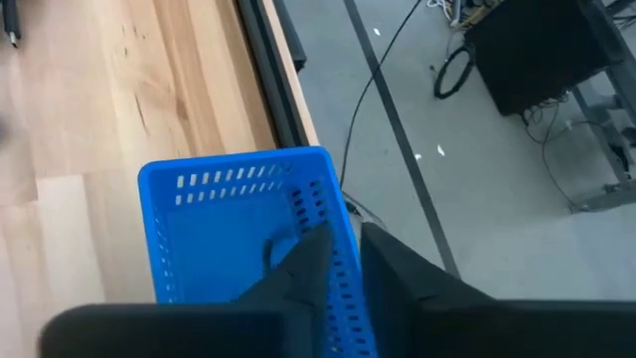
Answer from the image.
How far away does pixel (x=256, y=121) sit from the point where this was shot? I'd say 0.9 ft.
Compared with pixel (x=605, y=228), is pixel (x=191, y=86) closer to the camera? Yep
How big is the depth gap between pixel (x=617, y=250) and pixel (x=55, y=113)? by 6.2 ft
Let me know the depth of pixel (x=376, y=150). The camera is 4.8 ft from pixel (x=376, y=150).
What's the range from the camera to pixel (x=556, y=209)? It's 6.4 ft away.
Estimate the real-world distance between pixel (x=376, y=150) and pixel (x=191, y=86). Around 4.2 ft.
